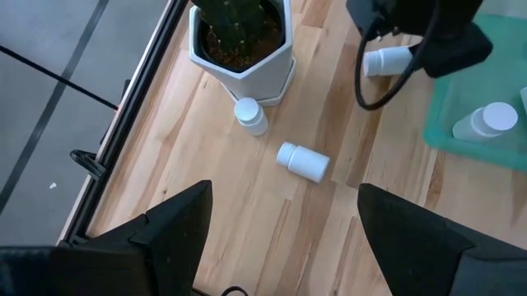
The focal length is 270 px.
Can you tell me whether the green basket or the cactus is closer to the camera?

the cactus

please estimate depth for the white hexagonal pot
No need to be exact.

Somewhere near 0.36 m.

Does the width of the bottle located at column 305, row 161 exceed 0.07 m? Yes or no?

No.

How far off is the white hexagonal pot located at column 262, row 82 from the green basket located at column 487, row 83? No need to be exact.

About 0.34 m.

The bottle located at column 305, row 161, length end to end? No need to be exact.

I'd guess 0.07 m.

